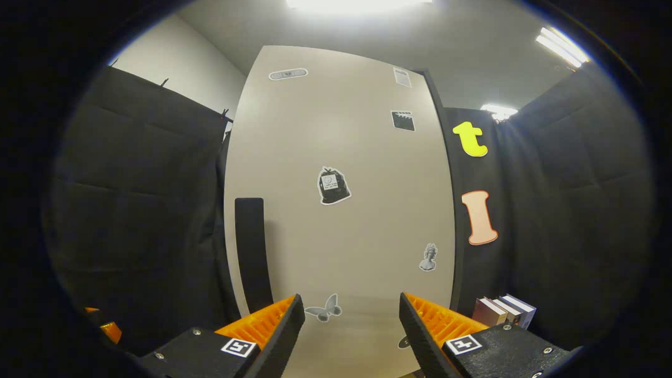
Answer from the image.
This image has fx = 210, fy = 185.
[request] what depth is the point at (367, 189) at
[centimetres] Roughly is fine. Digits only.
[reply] 28
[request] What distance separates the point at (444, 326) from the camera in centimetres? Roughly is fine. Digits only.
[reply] 8
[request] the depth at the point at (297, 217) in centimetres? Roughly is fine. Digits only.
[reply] 26
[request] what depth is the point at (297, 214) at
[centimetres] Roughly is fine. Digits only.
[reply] 26
